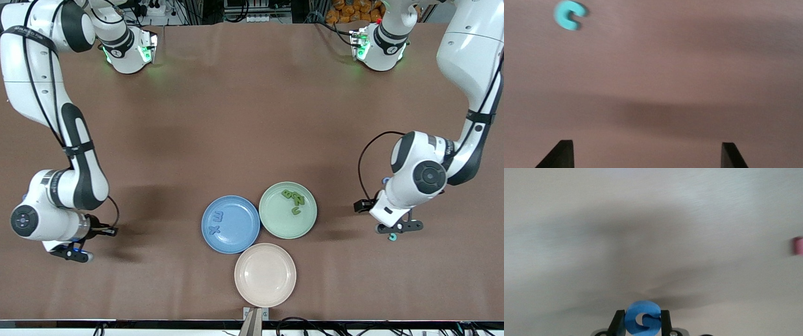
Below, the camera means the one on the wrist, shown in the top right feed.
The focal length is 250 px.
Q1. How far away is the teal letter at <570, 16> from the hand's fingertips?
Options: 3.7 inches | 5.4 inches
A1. 5.4 inches

